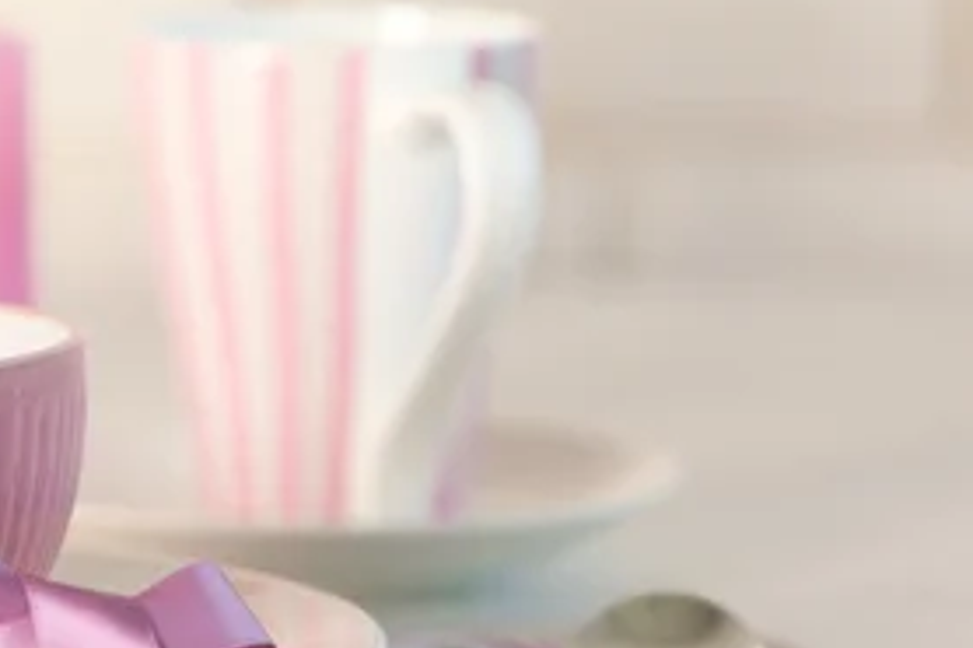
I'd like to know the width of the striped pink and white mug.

In reality, the striped pink and white mug is 11.7 centimeters wide.

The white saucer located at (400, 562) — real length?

Lengthwise, the white saucer located at (400, 562) comes in at around 13.1 centimeters.

